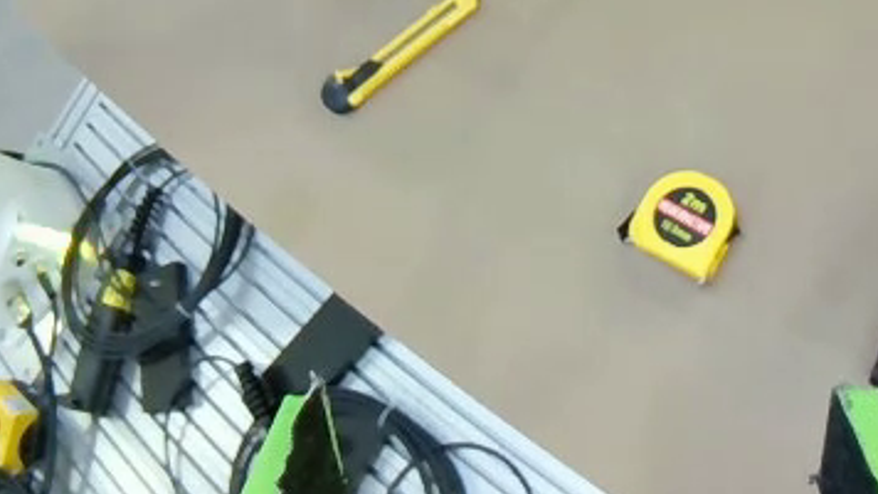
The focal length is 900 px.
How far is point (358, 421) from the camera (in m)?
0.72
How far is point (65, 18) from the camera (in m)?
0.86
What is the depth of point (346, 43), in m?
0.70
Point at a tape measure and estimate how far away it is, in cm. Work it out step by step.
Position in the image: (686, 221)
Endpoints: (644, 195), (728, 243)
Apparent size = sqrt((728 - 644)**2 + (243 - 195)**2) = 97 px
Real size ~ 6.0 cm
Distance from the camera = focal length * real size / apparent size = 900 * 6.0 / 97 = 55.7 cm
